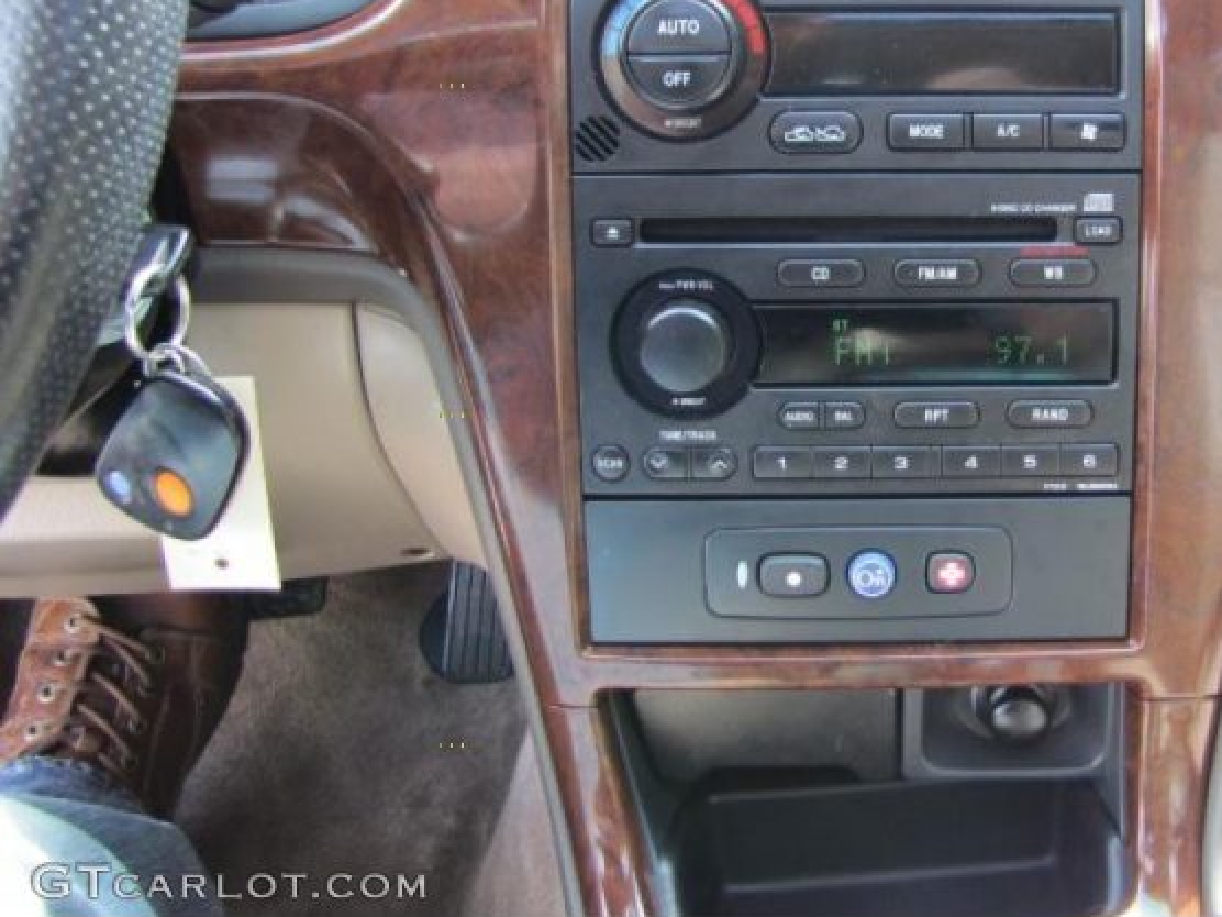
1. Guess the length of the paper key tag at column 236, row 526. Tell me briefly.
Looks like 0.073 m.
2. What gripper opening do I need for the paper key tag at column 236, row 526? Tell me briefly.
Probably around 0.037 m.
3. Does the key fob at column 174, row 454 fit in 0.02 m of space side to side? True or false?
false
